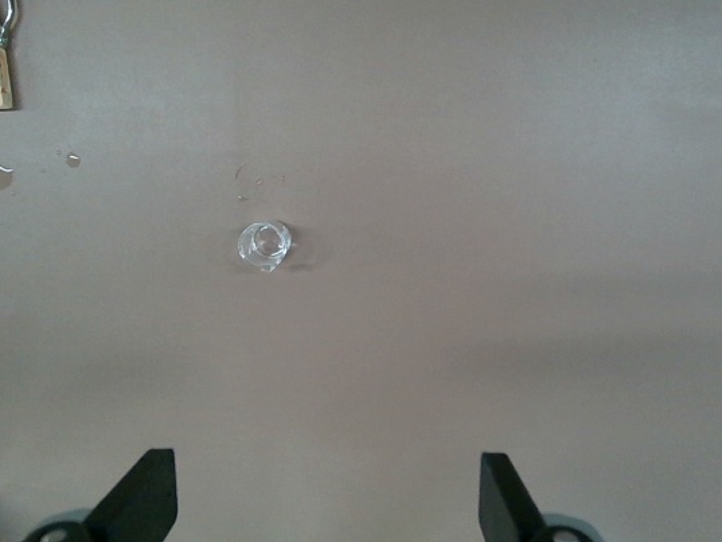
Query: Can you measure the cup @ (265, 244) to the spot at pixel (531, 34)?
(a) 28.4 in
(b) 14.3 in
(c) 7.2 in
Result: b
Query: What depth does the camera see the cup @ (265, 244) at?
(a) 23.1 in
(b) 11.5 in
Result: a
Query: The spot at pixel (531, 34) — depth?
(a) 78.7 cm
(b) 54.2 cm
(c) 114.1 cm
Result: b
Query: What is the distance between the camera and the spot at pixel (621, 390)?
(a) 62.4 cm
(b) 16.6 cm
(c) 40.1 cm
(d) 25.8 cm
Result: a
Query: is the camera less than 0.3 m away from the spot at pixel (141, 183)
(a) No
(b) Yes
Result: a
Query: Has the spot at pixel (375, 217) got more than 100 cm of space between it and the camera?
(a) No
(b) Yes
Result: a
